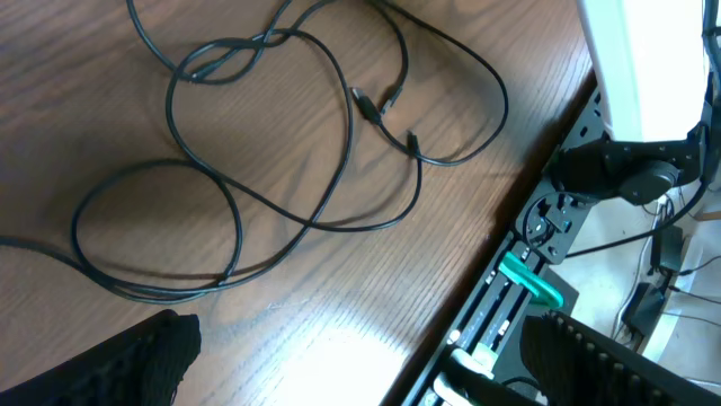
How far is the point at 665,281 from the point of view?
1548 millimetres

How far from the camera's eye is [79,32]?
1.032ft

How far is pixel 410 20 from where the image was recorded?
16.37 inches

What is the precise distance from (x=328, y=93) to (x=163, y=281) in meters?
0.230

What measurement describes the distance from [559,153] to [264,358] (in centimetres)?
36.6

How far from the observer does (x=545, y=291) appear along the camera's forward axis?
358mm

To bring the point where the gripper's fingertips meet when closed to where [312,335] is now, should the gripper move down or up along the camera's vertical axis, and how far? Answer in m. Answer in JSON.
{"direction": "down", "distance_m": 0.084}

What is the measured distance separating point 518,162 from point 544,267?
4.80 inches

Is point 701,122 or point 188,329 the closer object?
point 188,329

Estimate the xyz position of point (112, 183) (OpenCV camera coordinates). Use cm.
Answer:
(-20.9, -1.6, 30.1)

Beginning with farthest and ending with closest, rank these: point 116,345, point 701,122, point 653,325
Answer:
1. point 653,325
2. point 701,122
3. point 116,345

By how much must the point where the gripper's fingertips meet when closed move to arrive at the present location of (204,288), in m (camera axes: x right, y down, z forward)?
(-0.132, 0.037, 0.210)

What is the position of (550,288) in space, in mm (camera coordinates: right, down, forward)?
(183, 83, 357)

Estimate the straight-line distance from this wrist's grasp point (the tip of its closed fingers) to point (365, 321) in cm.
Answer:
25.8

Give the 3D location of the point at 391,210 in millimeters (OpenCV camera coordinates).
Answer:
(28, 7, 368)

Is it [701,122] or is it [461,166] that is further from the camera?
[461,166]

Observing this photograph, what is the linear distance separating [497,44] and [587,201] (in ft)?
0.704

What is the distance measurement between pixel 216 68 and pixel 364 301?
0.260 metres

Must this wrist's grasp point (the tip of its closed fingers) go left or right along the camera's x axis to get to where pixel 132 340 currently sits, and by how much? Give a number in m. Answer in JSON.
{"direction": "left", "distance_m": 0.045}

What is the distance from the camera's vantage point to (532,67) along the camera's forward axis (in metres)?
0.456

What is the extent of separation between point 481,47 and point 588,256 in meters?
1.395

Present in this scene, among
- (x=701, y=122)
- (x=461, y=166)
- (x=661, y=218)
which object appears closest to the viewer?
(x=701, y=122)

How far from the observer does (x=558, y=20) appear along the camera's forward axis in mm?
483

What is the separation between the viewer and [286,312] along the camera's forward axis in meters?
0.323

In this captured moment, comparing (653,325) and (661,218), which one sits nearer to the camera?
(653,325)

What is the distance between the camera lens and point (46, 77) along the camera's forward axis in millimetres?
301

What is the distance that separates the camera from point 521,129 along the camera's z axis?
0.433m
